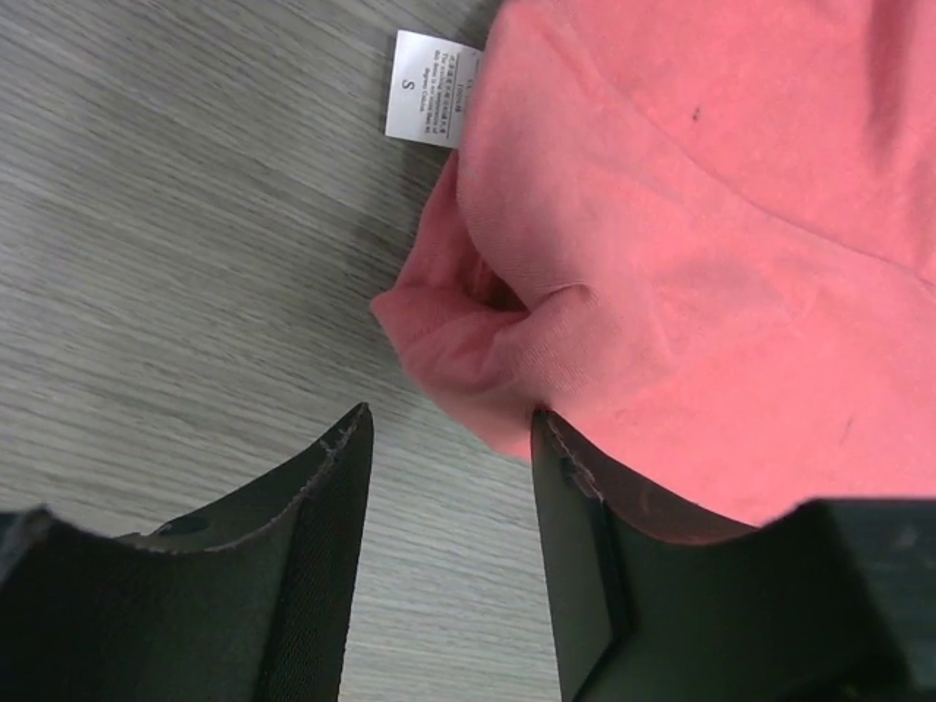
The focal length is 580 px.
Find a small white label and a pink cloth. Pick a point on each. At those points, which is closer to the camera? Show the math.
Small white label: pixel (433, 69), depth: about 15.3 cm
Pink cloth: pixel (677, 237), depth: about 18.0 cm
Comparison: 15.3 < 18.0
Answer: small white label
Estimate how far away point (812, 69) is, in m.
0.194
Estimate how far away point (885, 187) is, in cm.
21.3
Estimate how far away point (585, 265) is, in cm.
14.6
